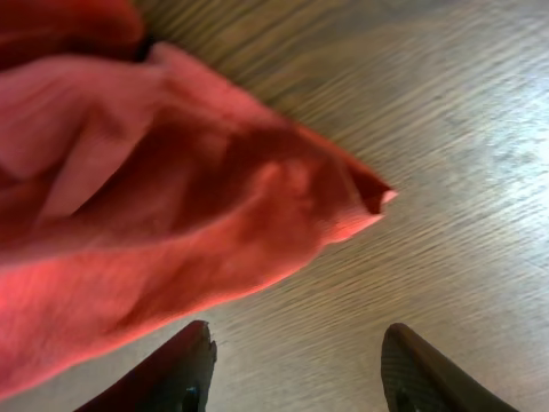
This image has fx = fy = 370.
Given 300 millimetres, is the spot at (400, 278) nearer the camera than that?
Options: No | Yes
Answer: Yes
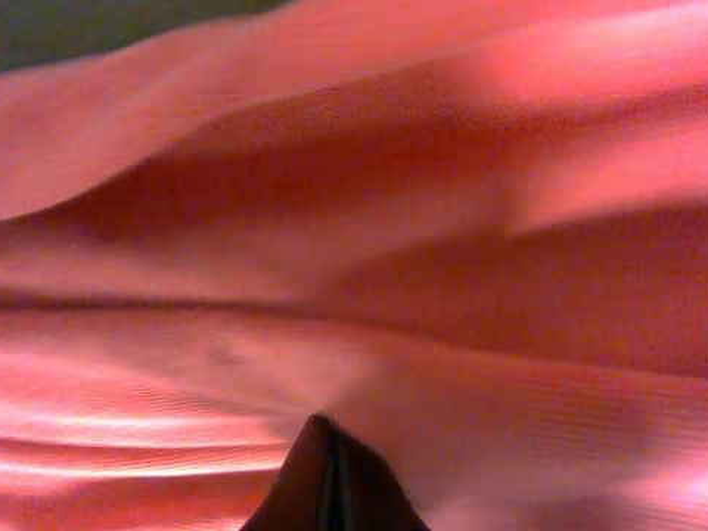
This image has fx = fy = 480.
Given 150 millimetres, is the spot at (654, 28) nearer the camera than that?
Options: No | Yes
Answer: Yes
